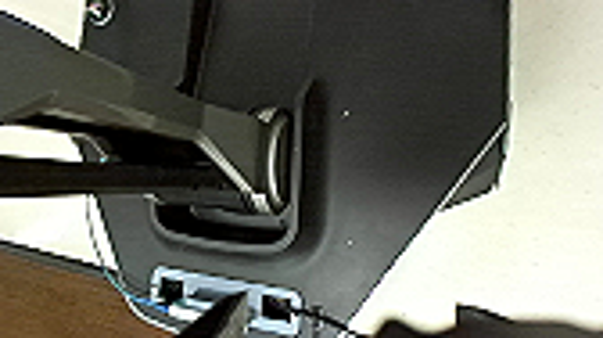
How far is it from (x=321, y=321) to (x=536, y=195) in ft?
1.504

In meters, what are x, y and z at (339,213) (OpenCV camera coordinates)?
(0.044, 0.052, 0.374)

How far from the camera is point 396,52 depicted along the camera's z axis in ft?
1.245

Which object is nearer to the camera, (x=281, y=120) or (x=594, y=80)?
(x=281, y=120)

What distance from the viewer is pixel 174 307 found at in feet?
1.408

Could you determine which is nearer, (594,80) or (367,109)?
(367,109)

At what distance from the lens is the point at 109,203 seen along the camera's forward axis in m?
0.487

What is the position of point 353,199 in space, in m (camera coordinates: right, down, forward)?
(0.060, 0.035, 0.371)

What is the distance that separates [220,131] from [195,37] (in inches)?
10.60

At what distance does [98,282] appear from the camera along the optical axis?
0.888 meters

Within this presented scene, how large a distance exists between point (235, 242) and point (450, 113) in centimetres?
28.7

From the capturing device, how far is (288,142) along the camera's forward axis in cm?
35.9

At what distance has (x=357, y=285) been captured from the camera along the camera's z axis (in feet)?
1.191

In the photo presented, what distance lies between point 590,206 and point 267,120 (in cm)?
57.2

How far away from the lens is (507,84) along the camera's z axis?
347 millimetres

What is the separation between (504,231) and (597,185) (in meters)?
0.162

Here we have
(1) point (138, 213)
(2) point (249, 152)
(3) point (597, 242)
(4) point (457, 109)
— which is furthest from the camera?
(3) point (597, 242)

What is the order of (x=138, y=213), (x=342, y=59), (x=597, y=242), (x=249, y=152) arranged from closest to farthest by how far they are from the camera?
(x=249, y=152) → (x=342, y=59) → (x=138, y=213) → (x=597, y=242)

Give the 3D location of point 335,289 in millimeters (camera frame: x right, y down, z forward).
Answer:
(40, 137, 370)

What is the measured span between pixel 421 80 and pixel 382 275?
0.223 m

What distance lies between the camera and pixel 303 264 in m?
0.382

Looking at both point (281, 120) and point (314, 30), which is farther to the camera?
point (314, 30)

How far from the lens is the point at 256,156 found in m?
0.327
